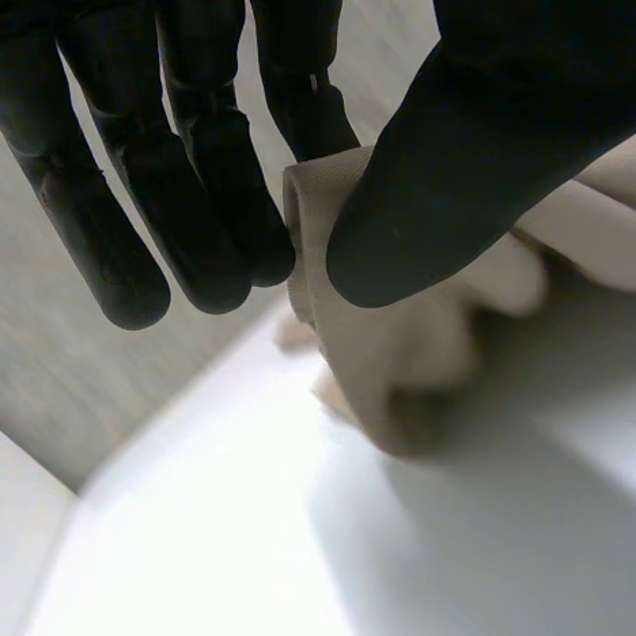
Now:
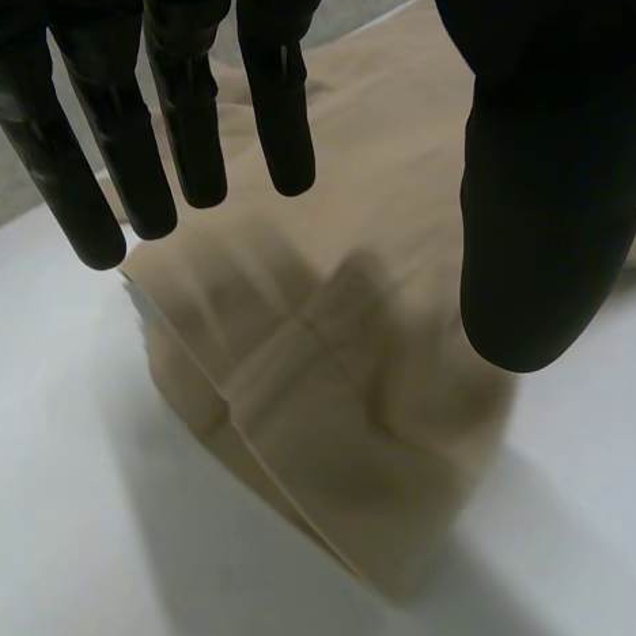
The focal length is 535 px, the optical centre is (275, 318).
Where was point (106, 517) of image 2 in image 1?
out of view
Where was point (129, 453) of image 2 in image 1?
[366, 607]
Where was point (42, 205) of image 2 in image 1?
[243, 337]
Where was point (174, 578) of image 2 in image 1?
out of view
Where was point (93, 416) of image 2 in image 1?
[324, 563]
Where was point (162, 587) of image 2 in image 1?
out of view
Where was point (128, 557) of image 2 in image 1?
out of view
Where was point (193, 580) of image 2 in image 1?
out of view
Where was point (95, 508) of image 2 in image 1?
out of view
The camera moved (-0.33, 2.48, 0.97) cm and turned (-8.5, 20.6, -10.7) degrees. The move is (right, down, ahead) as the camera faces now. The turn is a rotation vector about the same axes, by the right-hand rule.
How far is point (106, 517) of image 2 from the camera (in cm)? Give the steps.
Same point in image 1: out of view, so can't triangulate
Estimated depth ~ 17.5 cm
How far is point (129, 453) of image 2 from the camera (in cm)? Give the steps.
Same point in image 1: (366, 607)
Lens distortion: small
Without the rotation = (366, 607) rotated by (8.5, -20.6, 10.7) degrees = (127, 509)
Parallax in y = 509 - 453 = 56 px
Pixels from centre = 509 - 318 = 191 px
Depth = (focal length * move down - pixels from centre * move ahead) / parallax = (535 * 2.48 - 191 * 0.97) / 56 = (1326.8 - 185.27) / 56 = 1141.53 / 56 = 20.4 cm
